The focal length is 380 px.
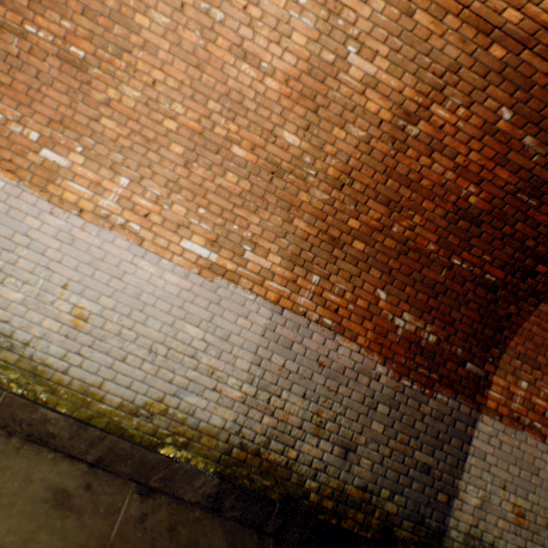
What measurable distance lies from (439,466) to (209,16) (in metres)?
5.07

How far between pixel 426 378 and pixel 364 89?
312 centimetres

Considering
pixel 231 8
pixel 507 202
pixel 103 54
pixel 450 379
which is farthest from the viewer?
pixel 450 379

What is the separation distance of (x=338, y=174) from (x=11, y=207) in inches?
125

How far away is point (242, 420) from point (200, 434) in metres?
0.40

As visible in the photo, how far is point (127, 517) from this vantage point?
297 cm

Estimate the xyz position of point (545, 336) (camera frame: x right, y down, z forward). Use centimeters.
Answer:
(325, 74, 459)

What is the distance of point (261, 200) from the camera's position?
4035 millimetres

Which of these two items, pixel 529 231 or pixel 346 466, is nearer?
pixel 346 466

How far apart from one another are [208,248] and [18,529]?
8.21ft

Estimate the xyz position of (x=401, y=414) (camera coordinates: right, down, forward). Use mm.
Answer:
(1355, 1478, 4129)

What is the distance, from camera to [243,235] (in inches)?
157

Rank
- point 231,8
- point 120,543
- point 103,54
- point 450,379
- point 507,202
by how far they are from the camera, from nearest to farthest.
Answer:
point 120,543 < point 231,8 < point 103,54 < point 507,202 < point 450,379

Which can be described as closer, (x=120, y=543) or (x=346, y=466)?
(x=120, y=543)

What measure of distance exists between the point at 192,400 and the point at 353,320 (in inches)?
72.1

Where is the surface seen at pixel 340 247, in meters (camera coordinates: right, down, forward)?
(0.73, -0.30, 4.18)

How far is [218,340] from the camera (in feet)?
12.4

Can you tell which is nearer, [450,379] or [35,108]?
[35,108]

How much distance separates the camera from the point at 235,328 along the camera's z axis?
12.6 feet

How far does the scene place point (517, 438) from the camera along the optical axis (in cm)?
442

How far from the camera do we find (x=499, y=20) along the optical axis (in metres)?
2.86

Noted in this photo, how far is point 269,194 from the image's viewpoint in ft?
13.2

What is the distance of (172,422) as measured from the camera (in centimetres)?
357
